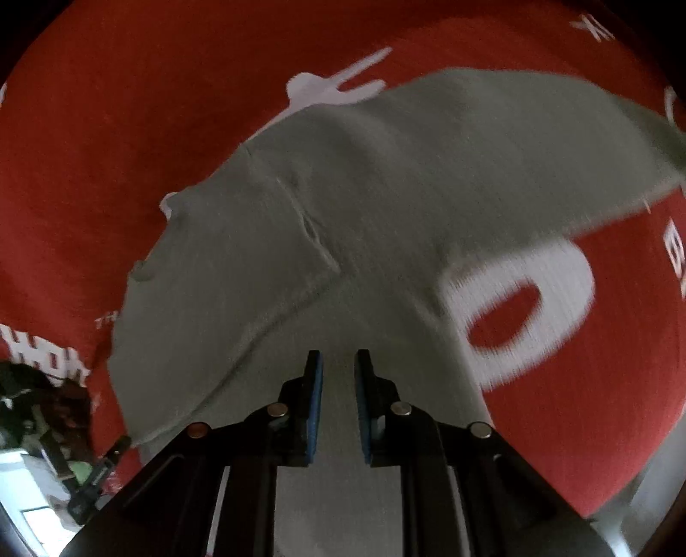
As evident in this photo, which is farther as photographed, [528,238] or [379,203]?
[379,203]

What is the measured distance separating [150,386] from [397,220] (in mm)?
307

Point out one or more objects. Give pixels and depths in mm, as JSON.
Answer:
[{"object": "garment", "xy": [364, 206], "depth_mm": 154}]

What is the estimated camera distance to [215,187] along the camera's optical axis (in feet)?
0.71

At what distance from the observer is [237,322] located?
0.18m

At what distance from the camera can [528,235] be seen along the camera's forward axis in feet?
0.37

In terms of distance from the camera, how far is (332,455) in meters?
0.14

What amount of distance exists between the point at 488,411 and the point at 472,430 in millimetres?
67

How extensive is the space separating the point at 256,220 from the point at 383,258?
10.4 centimetres

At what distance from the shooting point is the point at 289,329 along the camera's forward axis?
16.5 cm

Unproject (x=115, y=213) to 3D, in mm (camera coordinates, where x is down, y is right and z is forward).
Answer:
(-89, -253, 214)

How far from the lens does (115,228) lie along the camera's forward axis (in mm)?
231

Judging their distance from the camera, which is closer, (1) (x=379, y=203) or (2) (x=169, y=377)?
(1) (x=379, y=203)

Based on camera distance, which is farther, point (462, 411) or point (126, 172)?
point (126, 172)

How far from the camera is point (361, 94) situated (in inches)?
6.82

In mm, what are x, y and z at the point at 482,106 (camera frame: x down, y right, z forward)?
(-127, 101, 129)

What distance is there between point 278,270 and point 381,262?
0.07m

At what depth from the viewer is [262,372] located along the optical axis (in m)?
0.17
